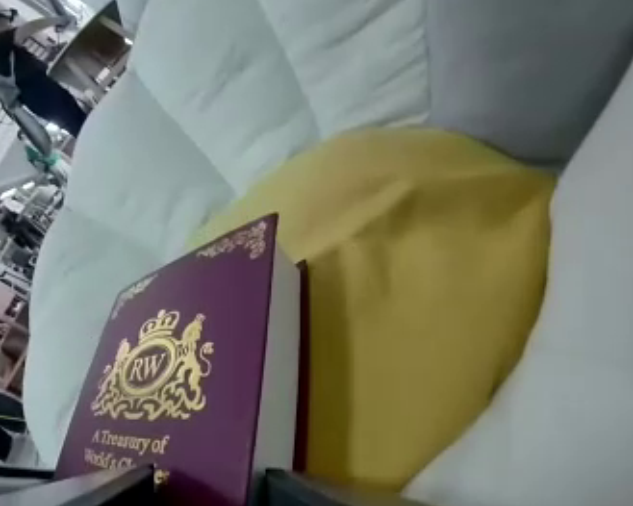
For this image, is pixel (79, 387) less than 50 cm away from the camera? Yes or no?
yes

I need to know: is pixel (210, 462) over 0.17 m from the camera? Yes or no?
no

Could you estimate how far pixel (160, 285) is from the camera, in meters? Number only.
0.132

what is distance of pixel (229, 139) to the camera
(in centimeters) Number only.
36.5

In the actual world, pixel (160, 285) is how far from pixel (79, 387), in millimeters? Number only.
231

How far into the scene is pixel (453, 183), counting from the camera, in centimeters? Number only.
18.7

